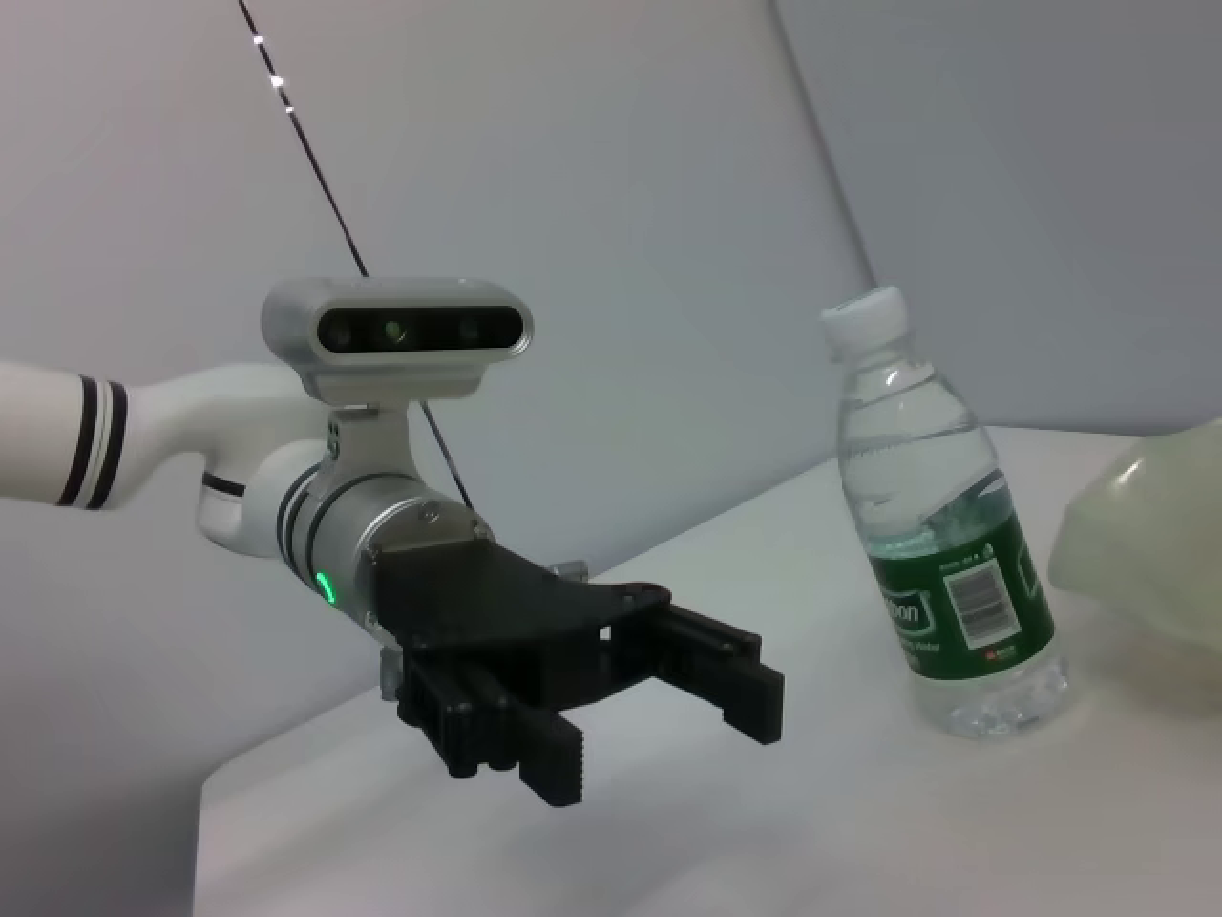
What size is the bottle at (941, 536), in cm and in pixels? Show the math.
Actual size ≈ 17.7 cm
Endpoints: (859, 298), (1010, 733)
Size in pixels = √((1010 − 859)² + (733 − 298)²) = 460 px
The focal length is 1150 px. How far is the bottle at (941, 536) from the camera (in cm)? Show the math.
Depth = focal length × actual size / size in pixels = 1150 × 17.7 / 460 = 44.2 cm
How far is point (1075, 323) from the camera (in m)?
0.724
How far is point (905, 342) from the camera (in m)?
0.434
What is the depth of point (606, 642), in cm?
33.8
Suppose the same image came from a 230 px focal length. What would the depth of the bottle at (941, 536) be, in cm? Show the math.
Depth = focal length × actual size / size in pixels = 230 × 17.7 / 460 = 8.8 cm
